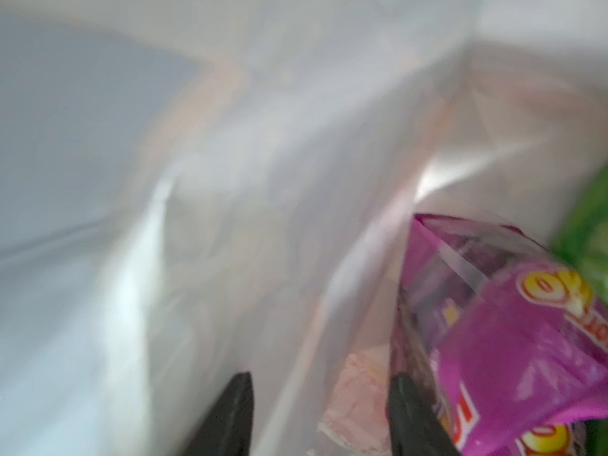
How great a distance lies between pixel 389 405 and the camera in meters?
0.104

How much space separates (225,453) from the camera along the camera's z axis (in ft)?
0.245

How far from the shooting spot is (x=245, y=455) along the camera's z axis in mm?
93

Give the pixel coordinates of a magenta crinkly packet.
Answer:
(530, 354)

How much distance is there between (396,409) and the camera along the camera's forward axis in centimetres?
9.2
